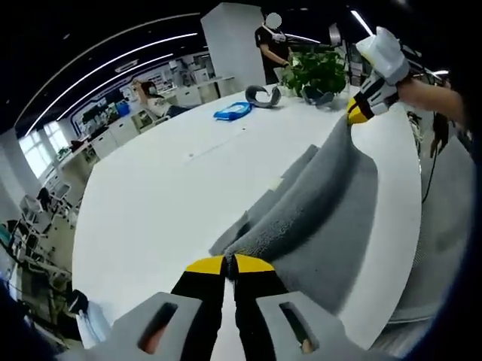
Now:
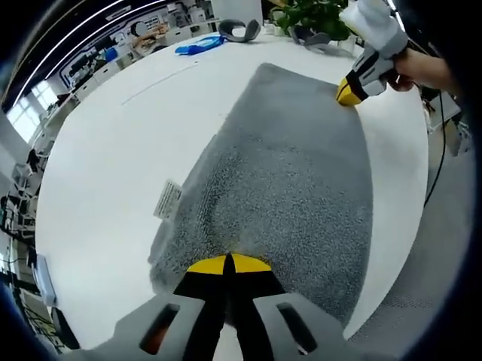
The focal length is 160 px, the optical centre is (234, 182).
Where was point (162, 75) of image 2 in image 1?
[216, 139]
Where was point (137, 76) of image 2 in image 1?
[181, 137]
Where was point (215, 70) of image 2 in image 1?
[266, 138]
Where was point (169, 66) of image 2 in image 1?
[214, 130]
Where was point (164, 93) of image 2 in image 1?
[234, 157]
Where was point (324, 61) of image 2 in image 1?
[334, 117]
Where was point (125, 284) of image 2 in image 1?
hidden
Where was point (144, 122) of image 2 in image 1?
[233, 181]
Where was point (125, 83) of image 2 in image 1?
[170, 143]
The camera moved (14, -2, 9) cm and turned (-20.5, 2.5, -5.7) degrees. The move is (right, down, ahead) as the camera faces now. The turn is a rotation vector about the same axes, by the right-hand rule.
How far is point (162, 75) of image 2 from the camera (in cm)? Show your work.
Match in image 1: (216, 139)
Lens distortion: too large to triangulate
Estimated depth ≈ 33.2 cm
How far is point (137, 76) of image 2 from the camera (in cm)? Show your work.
Match in image 1: (181, 137)
Lens distortion: too large to triangulate
Estimated depth ≈ 39.3 cm
